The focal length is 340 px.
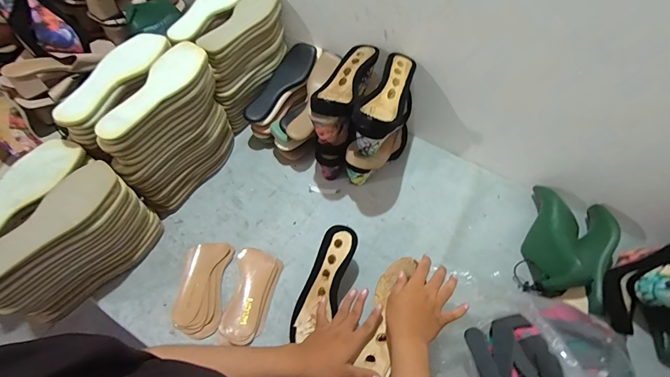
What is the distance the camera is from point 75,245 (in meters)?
0.516

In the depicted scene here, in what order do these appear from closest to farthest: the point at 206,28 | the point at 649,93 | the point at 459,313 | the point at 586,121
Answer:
the point at 459,313 < the point at 649,93 < the point at 586,121 < the point at 206,28

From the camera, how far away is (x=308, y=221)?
0.741 metres

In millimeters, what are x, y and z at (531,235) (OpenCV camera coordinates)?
(397, 95, 694)

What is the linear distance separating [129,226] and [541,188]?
33.04 inches

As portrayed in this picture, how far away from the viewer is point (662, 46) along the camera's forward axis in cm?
51.9

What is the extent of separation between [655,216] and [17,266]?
1090 mm

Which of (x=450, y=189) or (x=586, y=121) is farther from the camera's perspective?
(x=450, y=189)

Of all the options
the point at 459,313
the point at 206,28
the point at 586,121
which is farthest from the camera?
the point at 206,28

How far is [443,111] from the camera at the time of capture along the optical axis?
2.625 ft

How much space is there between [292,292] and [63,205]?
1.279 ft

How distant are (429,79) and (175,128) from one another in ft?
1.756

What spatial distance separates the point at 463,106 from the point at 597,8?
27.0 centimetres

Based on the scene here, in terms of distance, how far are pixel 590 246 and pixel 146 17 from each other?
3.668 feet

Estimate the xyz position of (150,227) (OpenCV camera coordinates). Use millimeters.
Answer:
(-354, 74, 658)

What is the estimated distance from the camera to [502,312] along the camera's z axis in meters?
0.575

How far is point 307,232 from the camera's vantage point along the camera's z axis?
72.4 centimetres

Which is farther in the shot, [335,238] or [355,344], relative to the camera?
[335,238]

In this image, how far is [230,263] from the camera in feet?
2.212

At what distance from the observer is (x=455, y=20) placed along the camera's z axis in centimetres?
62.4

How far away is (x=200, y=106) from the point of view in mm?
668

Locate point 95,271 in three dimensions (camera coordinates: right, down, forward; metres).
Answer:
(-0.411, 0.143, 0.591)

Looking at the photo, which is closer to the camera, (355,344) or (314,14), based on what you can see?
(355,344)
